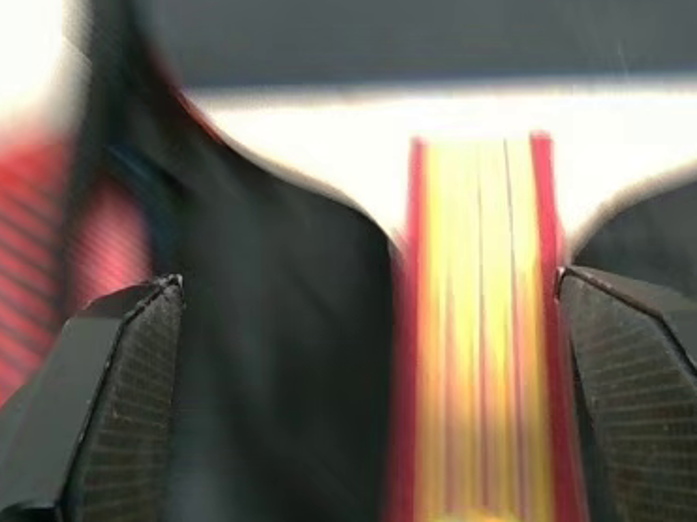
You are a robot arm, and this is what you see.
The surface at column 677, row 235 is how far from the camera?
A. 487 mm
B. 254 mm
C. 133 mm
C
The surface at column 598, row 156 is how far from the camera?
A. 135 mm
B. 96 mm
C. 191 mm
A
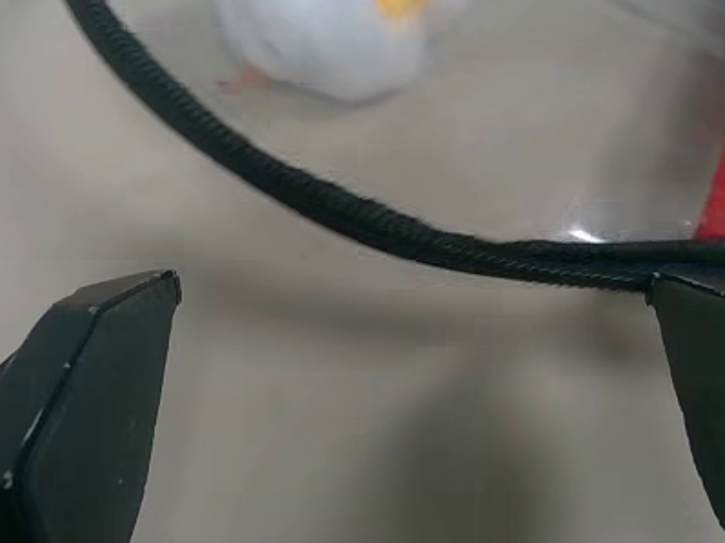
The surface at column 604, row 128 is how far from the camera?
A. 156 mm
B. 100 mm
A
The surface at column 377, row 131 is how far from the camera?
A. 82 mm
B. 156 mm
B
